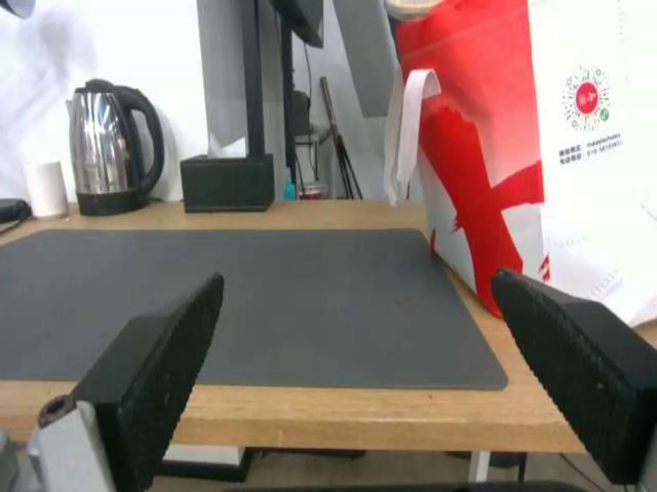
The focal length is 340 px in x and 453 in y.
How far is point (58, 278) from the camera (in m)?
0.487
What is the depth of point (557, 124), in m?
0.302
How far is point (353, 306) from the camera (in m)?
0.409
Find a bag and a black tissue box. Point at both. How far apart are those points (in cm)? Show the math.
Bag: pixel (512, 106), depth ≈ 30.7 cm
Black tissue box: pixel (217, 185), depth ≈ 79.1 cm
Difference in the image plane ≈ 43.4 cm
Depth difference = 79.1 − 30.7 = 48.4 cm
Distance = √(difference in the image plane² + depth difference²) = √(43.4² + 48.4²) = 65.0 cm
